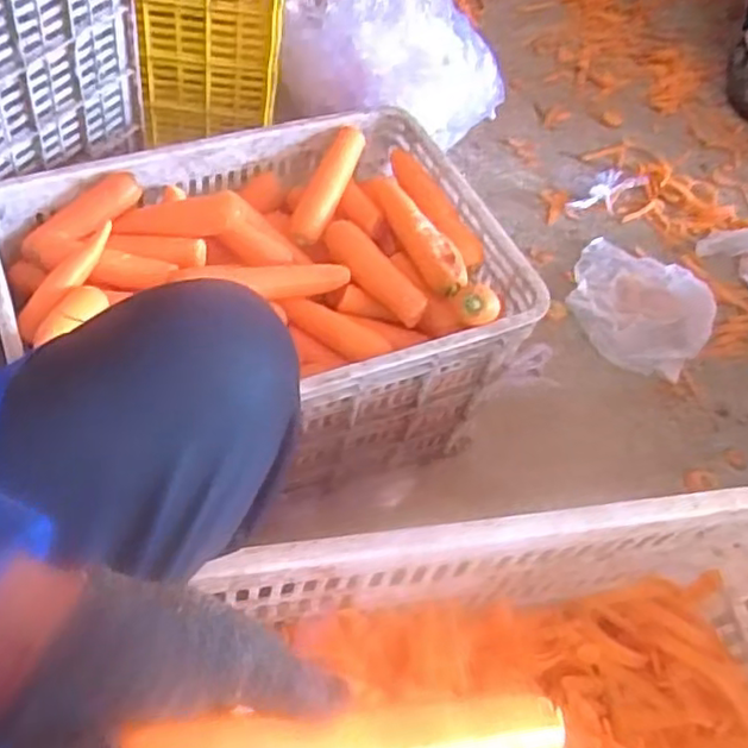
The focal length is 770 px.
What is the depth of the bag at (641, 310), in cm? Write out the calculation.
Opposite edges: (571, 291), (708, 340)
True size: about 21.4 cm
Size in pixels = sqrt((708 - 571)^2 + (340 - 291)^2) = 145 px
Depth = focal length * true size / size in pixels = 770 * 21.4 / 145 = 113.6 cm
